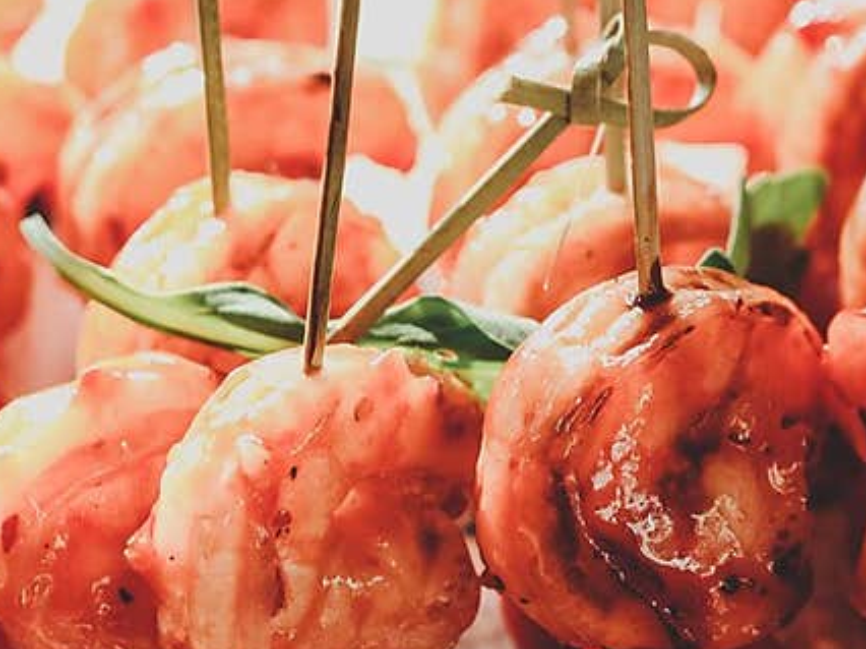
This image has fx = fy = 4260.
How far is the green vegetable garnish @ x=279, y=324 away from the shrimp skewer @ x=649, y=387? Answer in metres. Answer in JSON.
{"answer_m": 0.043}
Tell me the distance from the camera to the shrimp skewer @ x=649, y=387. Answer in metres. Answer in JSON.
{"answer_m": 0.394}
